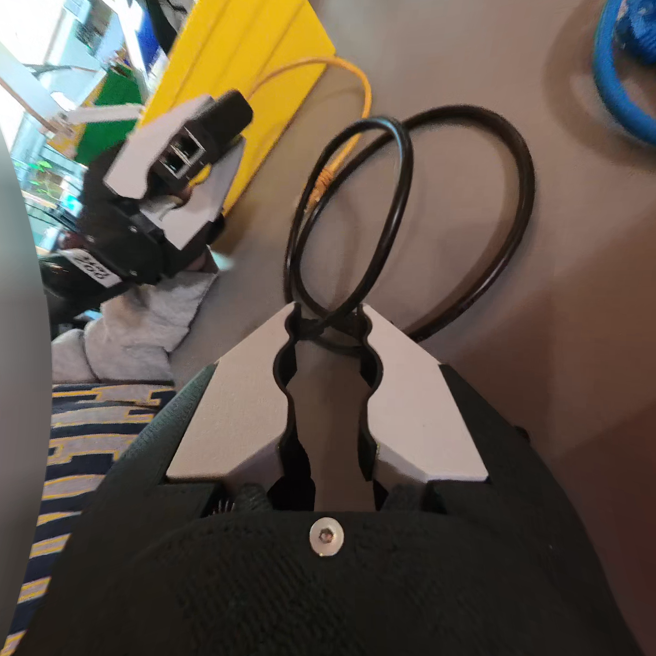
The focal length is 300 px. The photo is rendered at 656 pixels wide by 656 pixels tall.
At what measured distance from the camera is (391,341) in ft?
0.34

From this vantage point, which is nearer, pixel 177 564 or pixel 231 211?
pixel 177 564

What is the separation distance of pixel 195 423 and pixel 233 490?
0.068ft

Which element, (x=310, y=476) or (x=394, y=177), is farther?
(x=394, y=177)

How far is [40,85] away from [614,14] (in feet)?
3.01

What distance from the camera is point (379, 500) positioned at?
139mm

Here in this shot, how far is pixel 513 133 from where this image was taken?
0.473 ft

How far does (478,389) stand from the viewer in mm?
126

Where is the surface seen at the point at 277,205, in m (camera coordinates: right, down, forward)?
(-0.050, -0.123, 0.300)

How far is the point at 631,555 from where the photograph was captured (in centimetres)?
8.5

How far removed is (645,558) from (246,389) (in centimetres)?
12.4

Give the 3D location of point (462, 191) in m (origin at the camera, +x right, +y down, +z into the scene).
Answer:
(0.073, -0.074, 0.160)

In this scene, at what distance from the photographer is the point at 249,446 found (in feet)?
0.23

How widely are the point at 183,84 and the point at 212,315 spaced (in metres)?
0.21

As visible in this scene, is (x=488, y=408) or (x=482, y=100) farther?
(x=482, y=100)

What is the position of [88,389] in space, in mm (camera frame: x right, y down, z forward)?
(-248, 64, 307)

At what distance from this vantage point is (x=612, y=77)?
0.12 meters

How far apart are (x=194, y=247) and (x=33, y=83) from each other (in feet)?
2.24

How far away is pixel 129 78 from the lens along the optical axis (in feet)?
2.67

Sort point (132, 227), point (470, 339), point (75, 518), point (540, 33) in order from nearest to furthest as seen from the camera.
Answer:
point (470, 339) → point (540, 33) → point (75, 518) → point (132, 227)

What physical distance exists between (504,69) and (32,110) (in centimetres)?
68.5

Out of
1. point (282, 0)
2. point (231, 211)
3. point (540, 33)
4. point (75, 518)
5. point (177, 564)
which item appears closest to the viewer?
point (177, 564)

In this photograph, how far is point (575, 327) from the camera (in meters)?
0.11
